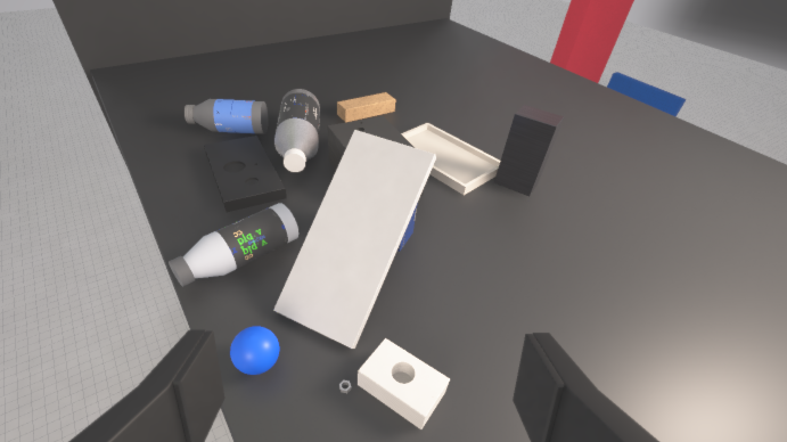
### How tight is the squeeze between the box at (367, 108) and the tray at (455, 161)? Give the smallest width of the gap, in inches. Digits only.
3

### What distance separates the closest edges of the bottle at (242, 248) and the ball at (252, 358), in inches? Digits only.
4

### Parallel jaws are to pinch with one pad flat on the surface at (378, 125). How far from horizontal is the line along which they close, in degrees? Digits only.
90

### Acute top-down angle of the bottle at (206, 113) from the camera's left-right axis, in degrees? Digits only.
1

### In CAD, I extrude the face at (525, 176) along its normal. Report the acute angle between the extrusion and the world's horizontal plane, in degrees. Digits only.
0

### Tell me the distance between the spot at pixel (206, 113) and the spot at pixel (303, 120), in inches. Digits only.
7

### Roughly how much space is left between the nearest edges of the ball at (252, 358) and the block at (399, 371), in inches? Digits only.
3

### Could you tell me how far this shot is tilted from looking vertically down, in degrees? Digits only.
50

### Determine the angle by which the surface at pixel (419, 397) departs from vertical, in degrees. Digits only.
90

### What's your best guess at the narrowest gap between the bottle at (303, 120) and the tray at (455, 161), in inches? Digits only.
4

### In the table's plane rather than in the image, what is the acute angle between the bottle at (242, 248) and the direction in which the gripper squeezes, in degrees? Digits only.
42

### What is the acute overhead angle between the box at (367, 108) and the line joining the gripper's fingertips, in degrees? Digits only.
31

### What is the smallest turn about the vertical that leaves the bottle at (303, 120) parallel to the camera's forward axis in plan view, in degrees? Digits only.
10

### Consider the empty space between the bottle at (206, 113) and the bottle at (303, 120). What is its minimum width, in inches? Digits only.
1

